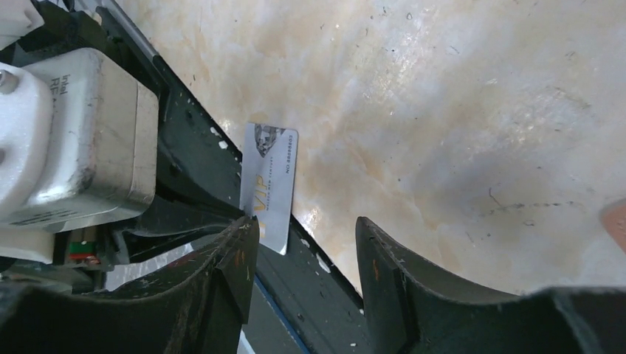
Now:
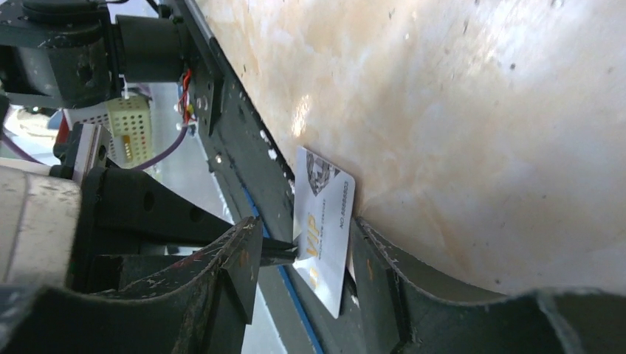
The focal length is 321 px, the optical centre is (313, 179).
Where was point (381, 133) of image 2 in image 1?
[318, 105]
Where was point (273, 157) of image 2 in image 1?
[224, 147]
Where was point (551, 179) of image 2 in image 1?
[418, 107]
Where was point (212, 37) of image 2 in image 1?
[157, 56]
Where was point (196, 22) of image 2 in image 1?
[136, 43]
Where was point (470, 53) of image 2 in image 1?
[371, 45]
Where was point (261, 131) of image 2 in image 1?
[211, 128]
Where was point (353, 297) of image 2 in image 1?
[303, 241]
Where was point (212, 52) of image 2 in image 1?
[156, 68]
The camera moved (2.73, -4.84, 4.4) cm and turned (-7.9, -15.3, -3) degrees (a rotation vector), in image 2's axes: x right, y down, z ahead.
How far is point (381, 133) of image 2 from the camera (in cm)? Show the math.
Same point in image 1: (318, 105)
Lens distortion: small
Without the rotation = (318, 105) rotated by (7.9, 15.3, 3) degrees = (414, 55)
Shift in y = 55 - 133 = -78 px
Pixels from centre = 55 - 179 = -124 px
Depth = (focal length · move down - pixels from centre · move ahead) / shift = (321 · (-4.84) - (-124) · 4.4) / (-78) = (-1553.64 - (-545.6)) / (-78) = -1008.04 / (-78) = 12.9 cm
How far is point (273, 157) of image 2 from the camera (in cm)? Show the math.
Same point in image 1: (224, 147)
Lens distortion: small
Without the rotation = (224, 147) rotated by (7.9, 15.3, 3) degrees = (314, 101)
Shift in y = 101 - 157 = -56 px
Pixels from centre = 101 - 179 = -78 px
Depth = (focal length · move down - pixels from centre · move ahead) / shift = (321 · (-4.84) - (-78) · 4.4) / (-56) = (-1553.64 - (-343.2)) / (-56) = -1210.44 / (-56) = 21.6 cm
